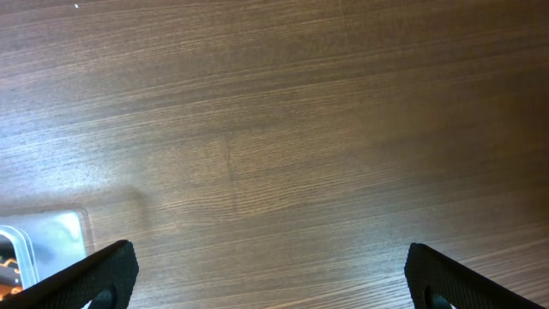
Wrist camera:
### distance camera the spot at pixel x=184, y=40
32.2 cm

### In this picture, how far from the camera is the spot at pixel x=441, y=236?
35.5 cm

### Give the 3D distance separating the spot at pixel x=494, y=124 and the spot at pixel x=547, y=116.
7.1 cm

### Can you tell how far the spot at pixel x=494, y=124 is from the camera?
35.1 cm

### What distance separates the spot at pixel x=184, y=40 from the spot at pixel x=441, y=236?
40.0 cm

